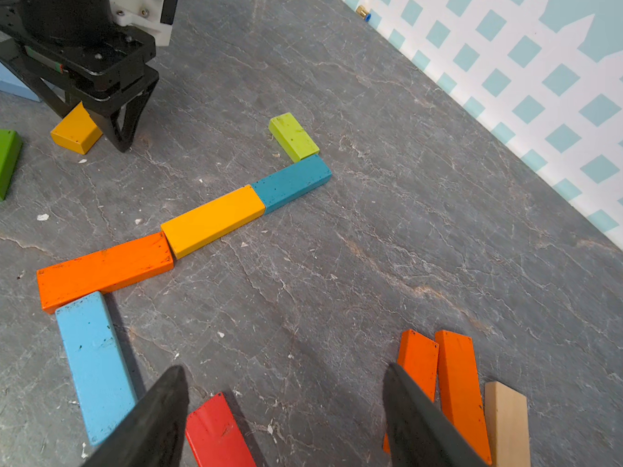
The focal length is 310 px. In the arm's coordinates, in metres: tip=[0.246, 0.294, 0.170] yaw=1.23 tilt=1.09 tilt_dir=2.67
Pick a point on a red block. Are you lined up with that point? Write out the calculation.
Red block: pixel (222, 445)
Going straight down, the gripper lands at: (233, 421)
Offset right in the picture ≈ -0.005 m
Offset up in the picture ≈ -0.012 m
Picture right, in the arm's axes = (cos(yaw), sin(yaw)) = (cos(1.23), sin(1.23)) = (0.334, 0.942)
Picture up, in the arm's axes = (-sin(yaw), cos(yaw)) = (-0.942, 0.334)
Move = offset right * picture right + offset up * picture up = -0.005 * (0.334, 0.942) + (-0.012) * (-0.942, 0.334) = (0.010, -0.009) m
Goal = tip + move = (0.246, 0.294) + (0.010, -0.009) = (0.256, 0.285) m
Length of the move = sqrt(0.010^2 + (-0.009)^2) = 0.013 m
Lined up (within 0.02 m)? 0.013 < 0.02, so yes
